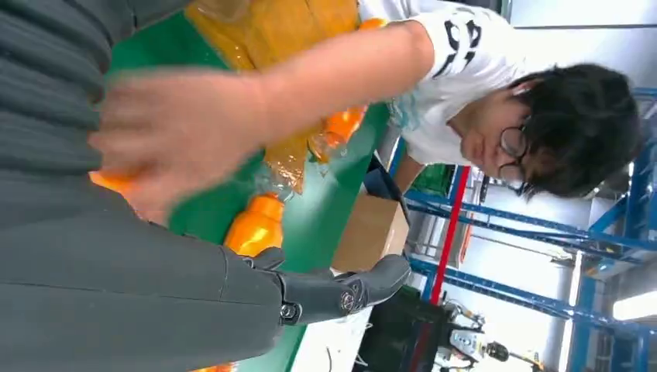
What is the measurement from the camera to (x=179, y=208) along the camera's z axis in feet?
1.340

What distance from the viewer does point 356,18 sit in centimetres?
70.1
